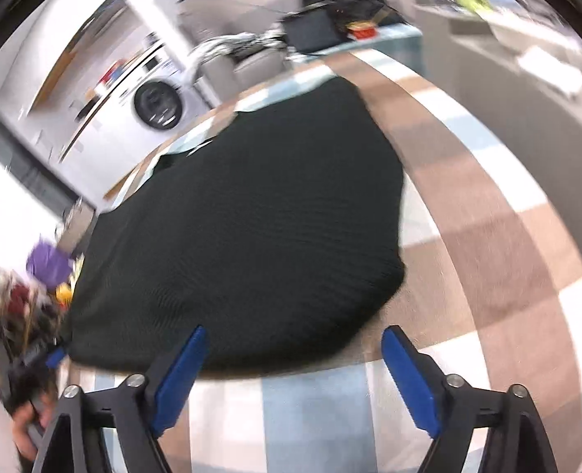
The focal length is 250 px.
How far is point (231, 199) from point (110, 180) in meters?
3.529

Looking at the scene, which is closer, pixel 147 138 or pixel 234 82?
pixel 234 82

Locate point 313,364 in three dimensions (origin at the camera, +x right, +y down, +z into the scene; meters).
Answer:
(0.014, 0.079, 0.141)

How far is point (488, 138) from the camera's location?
0.176m

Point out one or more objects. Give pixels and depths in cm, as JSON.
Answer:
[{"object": "garment", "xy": [250, 234], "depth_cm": 21.6}]

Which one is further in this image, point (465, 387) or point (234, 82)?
point (234, 82)

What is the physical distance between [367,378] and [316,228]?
0.112 meters

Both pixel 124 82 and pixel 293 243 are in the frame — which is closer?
pixel 293 243

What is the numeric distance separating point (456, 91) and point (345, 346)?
2.885 feet

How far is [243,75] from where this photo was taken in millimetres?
1617

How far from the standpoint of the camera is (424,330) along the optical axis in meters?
0.124

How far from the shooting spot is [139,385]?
0.201 feet

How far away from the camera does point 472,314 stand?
0.115 m

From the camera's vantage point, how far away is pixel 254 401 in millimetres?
139

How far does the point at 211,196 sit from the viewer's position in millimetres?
273

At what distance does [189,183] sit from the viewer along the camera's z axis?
1.059 feet

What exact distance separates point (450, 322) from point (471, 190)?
0.106 metres

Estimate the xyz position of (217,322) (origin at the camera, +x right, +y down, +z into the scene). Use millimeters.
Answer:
(-58, 66, 182)
